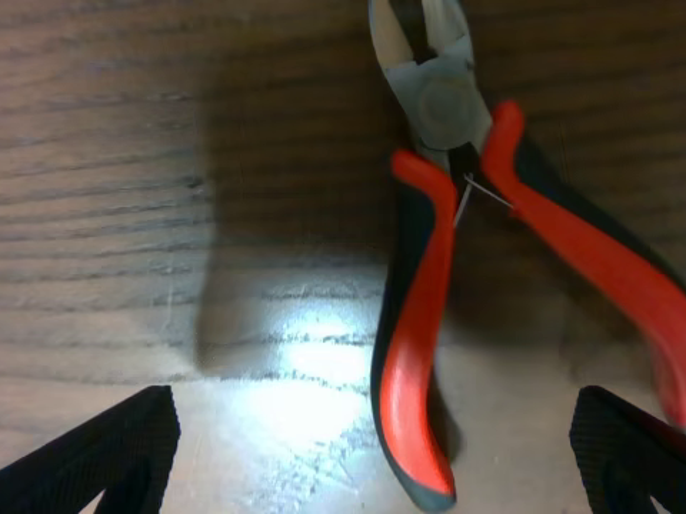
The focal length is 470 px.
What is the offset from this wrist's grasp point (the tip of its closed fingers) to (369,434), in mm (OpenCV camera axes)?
(1, 8, 17)

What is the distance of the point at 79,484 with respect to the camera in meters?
0.067

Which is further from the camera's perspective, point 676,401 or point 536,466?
point 536,466

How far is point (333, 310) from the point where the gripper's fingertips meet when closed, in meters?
0.025

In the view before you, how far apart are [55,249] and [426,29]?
8.9 centimetres

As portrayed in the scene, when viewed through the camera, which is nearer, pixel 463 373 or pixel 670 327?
pixel 670 327

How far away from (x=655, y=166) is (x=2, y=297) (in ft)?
0.462

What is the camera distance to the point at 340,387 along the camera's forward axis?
0.108m

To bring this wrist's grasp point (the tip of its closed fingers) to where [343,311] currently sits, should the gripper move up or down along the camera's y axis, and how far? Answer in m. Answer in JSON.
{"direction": "up", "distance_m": 0.023}

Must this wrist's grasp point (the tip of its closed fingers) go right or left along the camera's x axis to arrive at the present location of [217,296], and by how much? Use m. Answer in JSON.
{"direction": "left", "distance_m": 0.033}

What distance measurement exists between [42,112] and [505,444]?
0.403ft

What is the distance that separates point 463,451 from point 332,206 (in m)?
0.067

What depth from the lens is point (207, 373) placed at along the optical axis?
110mm

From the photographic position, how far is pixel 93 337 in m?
0.110

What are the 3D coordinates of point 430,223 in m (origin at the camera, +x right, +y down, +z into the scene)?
(0.016, -0.006, 0.082)

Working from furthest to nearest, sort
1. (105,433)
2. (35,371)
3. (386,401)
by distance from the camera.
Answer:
(35,371), (386,401), (105,433)

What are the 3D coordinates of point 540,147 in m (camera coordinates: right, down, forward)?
(0.037, -0.021, 0.085)

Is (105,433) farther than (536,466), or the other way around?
(536,466)

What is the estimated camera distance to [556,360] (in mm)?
99

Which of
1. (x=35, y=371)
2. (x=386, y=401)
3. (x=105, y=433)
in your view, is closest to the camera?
(x=105, y=433)

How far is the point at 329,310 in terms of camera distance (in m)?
0.101

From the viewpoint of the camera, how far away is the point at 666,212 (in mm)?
86

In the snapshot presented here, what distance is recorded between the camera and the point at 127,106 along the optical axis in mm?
91

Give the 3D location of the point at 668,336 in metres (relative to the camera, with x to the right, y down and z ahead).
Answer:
(0.061, 0.015, 0.082)

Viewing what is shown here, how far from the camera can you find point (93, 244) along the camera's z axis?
0.334ft

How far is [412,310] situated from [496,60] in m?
0.048

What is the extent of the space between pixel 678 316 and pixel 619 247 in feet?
0.059
